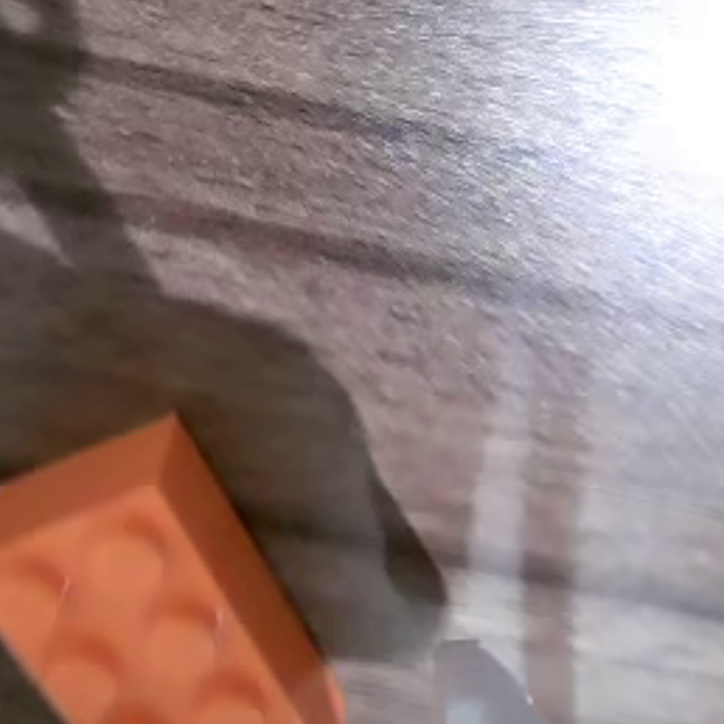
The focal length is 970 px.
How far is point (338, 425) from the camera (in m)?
0.076
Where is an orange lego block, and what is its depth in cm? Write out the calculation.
Position in the image: (108, 562)
Edge pixels: (58, 707), (272, 580)
Size in the image = sqrt((272 - 58)**2 + (707 - 580)**2) = 249 px
True size ~ 1.8 cm
Distance from the camera = focal length * true size / size in the image = 970 * 1.8 / 249 = 7.0 cm
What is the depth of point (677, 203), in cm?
7.0
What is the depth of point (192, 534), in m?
0.068
